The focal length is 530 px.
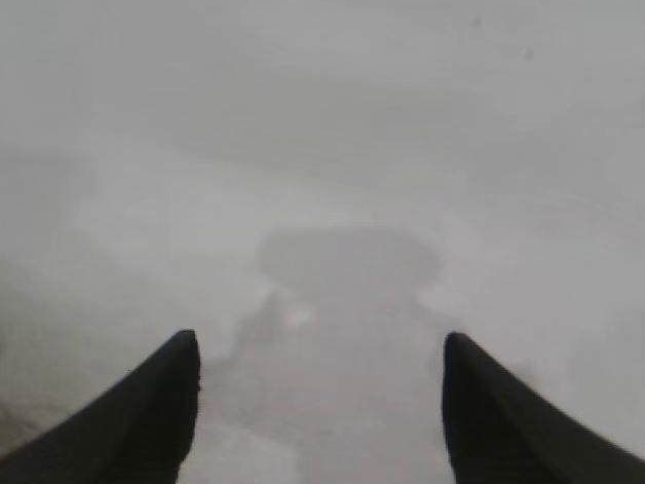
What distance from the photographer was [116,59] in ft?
1.012

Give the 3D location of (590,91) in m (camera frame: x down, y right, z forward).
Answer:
(-0.083, 0.147, 0.290)

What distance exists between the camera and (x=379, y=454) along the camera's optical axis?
265mm

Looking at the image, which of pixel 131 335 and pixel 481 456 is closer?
pixel 481 456

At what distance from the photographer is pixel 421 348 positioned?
0.272 metres

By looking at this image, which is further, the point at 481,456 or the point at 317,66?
the point at 317,66

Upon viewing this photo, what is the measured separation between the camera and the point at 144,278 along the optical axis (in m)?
0.286

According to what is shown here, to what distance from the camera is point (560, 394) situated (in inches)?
10.44

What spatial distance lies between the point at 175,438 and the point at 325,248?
0.186 metres

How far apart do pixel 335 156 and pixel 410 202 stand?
49mm

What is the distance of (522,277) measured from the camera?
10.86 inches

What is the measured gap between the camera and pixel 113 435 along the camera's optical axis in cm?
7.9

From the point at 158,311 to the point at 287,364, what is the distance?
74mm

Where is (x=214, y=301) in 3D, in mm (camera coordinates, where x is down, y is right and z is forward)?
(32, -58, 282)

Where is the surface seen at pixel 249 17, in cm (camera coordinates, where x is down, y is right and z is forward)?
(-13.1, -4.3, 30.9)

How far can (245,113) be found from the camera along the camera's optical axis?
0.299m

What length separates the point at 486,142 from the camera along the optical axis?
0.949 ft

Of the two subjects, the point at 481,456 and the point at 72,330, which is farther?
the point at 72,330

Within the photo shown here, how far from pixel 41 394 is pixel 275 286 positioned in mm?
133

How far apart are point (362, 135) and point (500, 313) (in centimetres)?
12.1

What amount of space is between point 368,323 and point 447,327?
41 millimetres
